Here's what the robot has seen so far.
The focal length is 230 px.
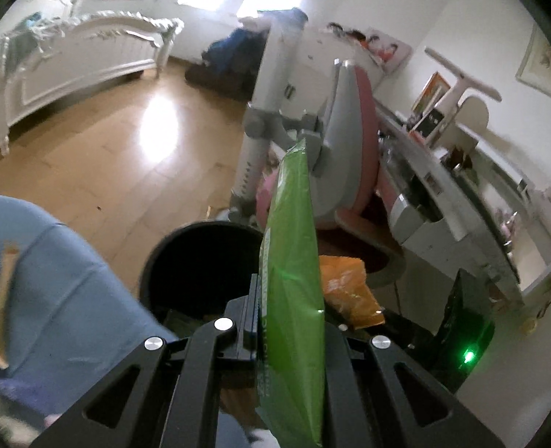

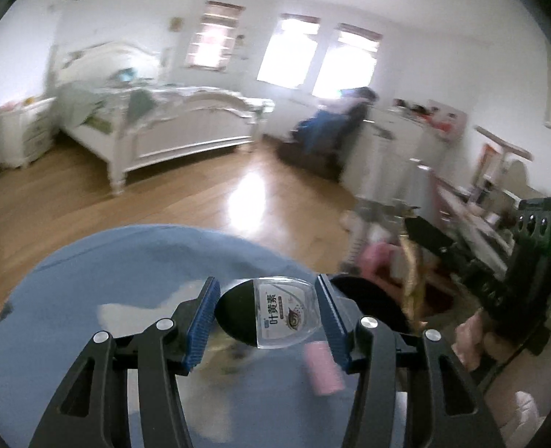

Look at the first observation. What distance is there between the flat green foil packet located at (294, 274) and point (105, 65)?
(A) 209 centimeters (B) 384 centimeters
(A)
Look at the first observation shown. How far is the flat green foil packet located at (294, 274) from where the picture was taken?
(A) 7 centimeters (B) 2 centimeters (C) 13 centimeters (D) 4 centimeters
(A)
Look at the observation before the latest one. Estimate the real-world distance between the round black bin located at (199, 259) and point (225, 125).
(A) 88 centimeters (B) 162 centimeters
(B)
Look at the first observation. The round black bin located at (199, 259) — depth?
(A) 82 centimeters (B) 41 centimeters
(B)
